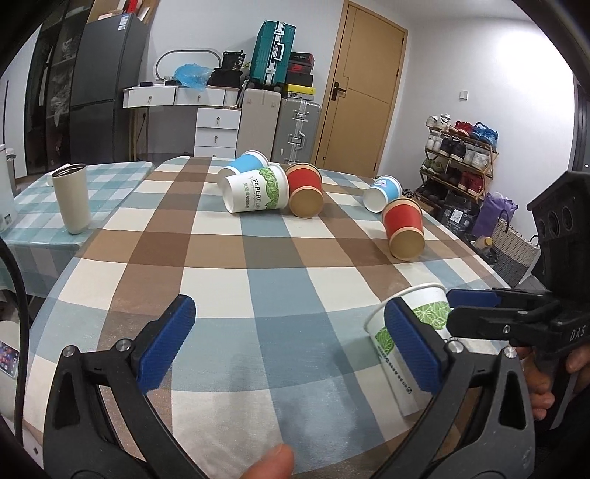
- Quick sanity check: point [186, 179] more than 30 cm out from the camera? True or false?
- true
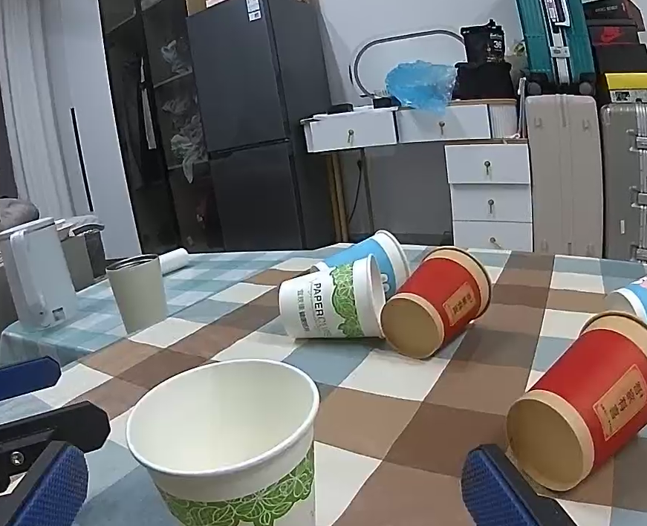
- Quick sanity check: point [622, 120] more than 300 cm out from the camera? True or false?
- false
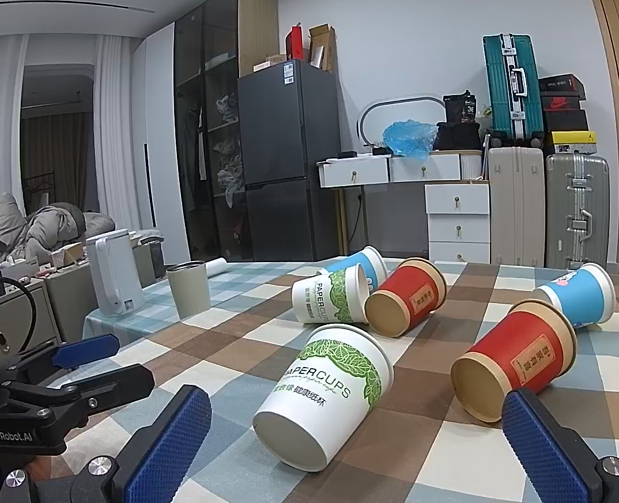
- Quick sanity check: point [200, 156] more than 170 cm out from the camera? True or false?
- true
